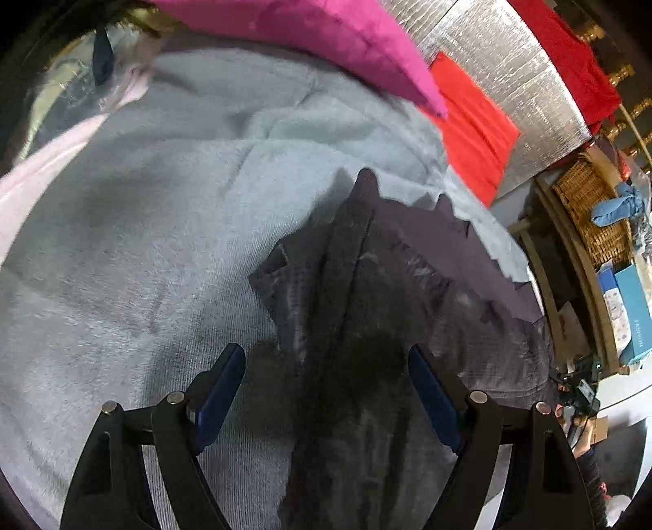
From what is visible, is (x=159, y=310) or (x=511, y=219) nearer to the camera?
(x=159, y=310)

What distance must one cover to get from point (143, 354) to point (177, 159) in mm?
147

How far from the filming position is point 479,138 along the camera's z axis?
515 millimetres

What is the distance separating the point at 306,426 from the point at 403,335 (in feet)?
0.242

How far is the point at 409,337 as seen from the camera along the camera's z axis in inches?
5.43

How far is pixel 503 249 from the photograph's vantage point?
48.7cm

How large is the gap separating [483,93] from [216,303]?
31.98 inches

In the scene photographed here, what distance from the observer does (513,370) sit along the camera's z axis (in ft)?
0.621

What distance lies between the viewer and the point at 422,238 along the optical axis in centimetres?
22.0

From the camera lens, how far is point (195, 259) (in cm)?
13.4

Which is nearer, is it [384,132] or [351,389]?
[351,389]

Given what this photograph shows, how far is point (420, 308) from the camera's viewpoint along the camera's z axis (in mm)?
157

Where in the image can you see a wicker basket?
(586, 210)

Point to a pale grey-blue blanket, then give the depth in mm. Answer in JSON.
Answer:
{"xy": [135, 244], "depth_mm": 118}

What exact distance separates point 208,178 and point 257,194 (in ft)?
0.136

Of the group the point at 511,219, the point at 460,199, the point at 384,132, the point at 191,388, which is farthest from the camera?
the point at 511,219

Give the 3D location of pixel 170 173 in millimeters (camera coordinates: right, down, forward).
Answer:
(-117, -79, 150)

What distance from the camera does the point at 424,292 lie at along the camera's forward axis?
0.172 meters

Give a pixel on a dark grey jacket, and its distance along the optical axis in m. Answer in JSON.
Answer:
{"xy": [390, 309], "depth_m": 0.140}

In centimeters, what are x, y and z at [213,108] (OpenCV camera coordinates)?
(-12.3, -18.7, 20.7)
